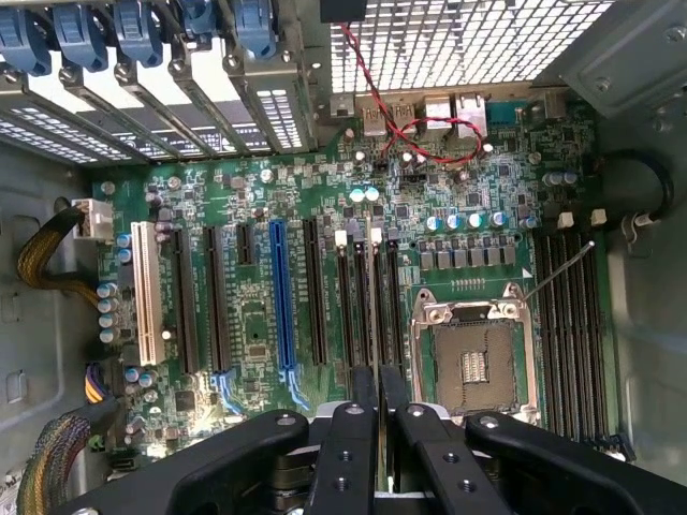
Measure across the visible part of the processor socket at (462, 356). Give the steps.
Physical size ≈ 7.8 cm
Opposite edges: (411, 360), (534, 352)
Size in pixels = sqrt((534 - 411)^2 + (360 - 352)^2) = 123 px
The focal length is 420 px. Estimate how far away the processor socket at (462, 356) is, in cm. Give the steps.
Distance = focal length * physical size / size in pixels = 420 * 7.8 / 123 = 26.6 cm
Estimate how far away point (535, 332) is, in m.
0.268
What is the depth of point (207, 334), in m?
0.265
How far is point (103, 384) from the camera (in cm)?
23.4
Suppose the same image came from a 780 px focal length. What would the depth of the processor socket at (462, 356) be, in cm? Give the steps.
Distance = focal length * physical size / size in pixels = 780 * 7.8 / 123 = 49.5 cm
